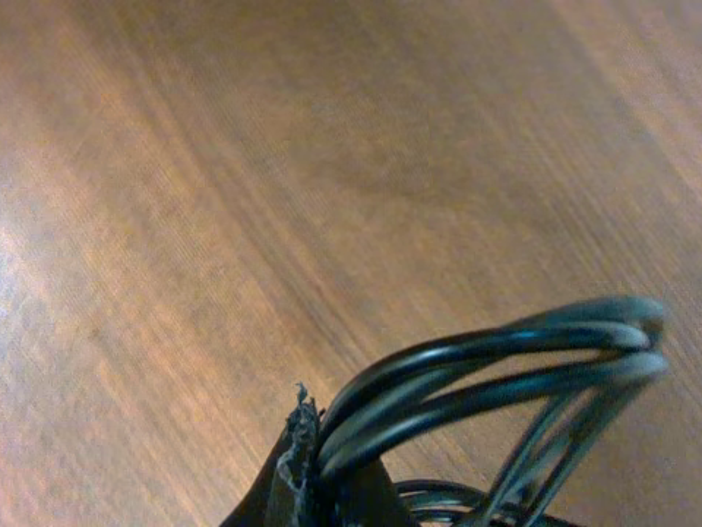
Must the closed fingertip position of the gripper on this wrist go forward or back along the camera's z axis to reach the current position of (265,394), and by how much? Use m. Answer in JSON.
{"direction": "forward", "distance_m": 0.164}

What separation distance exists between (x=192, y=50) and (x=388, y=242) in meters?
0.165

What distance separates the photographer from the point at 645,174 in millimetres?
332

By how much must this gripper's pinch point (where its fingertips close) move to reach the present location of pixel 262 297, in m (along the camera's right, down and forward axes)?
(-0.046, -0.015, 0.172)

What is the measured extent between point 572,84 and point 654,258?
13.1cm

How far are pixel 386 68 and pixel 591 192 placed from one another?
159mm

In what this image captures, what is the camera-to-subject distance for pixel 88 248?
253 mm

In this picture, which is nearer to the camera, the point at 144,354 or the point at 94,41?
the point at 144,354

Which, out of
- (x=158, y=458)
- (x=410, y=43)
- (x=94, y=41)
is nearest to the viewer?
(x=158, y=458)

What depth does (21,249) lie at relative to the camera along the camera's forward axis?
0.807ft

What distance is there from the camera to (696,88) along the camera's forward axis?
354mm

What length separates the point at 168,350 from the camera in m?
0.253

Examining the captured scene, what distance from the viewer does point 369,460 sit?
71mm

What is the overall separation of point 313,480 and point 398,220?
23.5 cm

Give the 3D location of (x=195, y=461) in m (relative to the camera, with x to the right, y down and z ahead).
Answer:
(-0.082, 0.104, 0.246)

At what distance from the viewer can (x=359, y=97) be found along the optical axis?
0.982ft

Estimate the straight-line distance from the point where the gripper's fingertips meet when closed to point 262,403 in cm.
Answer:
17.4

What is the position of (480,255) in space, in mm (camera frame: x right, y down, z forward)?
(80, -5, 298)

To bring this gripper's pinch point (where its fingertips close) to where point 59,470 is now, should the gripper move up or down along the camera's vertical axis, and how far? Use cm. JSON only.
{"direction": "down", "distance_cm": 7.1}

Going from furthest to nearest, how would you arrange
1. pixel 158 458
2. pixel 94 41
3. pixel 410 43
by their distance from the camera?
pixel 410 43 > pixel 94 41 > pixel 158 458

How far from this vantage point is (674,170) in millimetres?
338

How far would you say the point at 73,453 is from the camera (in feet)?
0.774

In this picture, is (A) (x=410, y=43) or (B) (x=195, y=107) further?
(A) (x=410, y=43)

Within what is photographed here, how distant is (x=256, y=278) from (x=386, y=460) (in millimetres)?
125

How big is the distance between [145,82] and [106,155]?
0.164 ft

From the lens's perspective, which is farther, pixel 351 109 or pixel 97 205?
pixel 351 109

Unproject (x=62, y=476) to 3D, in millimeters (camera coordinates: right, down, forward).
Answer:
(-146, 108, 233)
